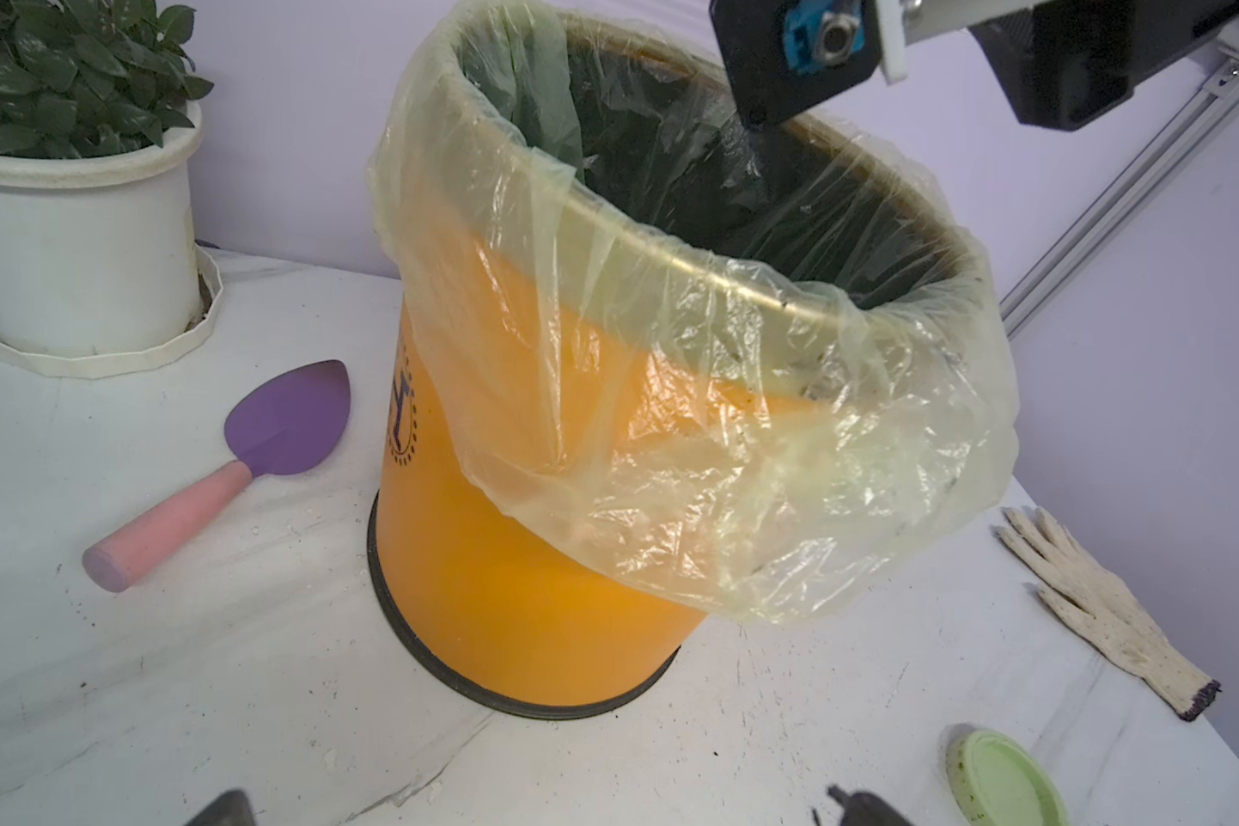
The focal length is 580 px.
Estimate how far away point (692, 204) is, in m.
0.328
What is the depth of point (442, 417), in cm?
22.7
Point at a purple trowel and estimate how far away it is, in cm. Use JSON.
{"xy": [287, 424], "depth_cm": 40.4}
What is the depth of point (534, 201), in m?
0.156
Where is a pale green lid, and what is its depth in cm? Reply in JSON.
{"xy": [1009, 796], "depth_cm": 40.3}
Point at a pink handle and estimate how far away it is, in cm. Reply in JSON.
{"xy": [126, 556], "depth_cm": 29.2}
